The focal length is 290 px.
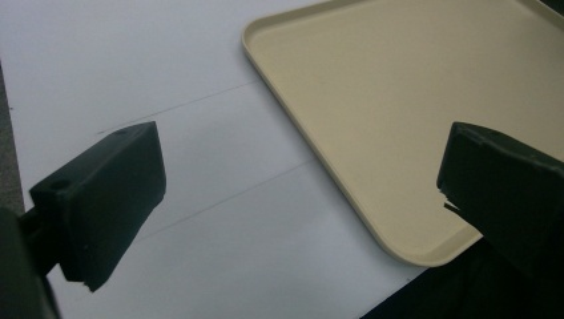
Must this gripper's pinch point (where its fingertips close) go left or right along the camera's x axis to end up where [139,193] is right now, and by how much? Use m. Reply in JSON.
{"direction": "left", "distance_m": 0.042}

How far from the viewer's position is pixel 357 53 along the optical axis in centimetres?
28.7

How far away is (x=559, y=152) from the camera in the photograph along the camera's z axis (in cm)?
25.6

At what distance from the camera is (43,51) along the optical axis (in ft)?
0.786

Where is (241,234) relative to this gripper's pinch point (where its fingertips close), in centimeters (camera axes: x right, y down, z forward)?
(-3.2, 5.4, 8.3)

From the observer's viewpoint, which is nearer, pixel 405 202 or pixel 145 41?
pixel 405 202

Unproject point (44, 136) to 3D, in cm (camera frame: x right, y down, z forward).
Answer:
(-17.0, -1.7, 20.4)

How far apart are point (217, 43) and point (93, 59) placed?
0.106 meters

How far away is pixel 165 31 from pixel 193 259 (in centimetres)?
21.2

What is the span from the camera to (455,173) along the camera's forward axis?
8.3cm

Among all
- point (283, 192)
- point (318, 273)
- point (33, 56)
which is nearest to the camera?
point (318, 273)

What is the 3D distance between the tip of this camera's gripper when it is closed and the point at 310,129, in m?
0.132

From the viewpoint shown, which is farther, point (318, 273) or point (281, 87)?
point (281, 87)

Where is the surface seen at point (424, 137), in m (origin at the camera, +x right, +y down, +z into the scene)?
(0.123, -0.019, 0.248)

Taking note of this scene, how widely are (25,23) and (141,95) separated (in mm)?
131

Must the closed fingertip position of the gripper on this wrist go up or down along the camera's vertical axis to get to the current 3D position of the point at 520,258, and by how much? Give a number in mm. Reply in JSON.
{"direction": "down", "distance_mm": 28}

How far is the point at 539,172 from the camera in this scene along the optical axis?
6.2 centimetres

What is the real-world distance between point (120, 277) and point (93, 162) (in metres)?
0.137

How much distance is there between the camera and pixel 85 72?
0.236m

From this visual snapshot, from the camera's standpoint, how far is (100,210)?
0.204 feet

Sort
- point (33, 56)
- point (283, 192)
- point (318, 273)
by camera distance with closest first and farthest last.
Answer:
point (318, 273), point (283, 192), point (33, 56)

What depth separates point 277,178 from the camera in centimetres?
21.4

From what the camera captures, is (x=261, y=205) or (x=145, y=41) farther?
(x=145, y=41)

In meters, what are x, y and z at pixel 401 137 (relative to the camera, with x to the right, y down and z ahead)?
(0.101, -0.019, 0.245)

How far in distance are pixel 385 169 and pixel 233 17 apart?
21.0 centimetres

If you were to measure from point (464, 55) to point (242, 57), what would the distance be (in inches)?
9.30

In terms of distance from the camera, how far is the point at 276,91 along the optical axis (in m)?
0.242
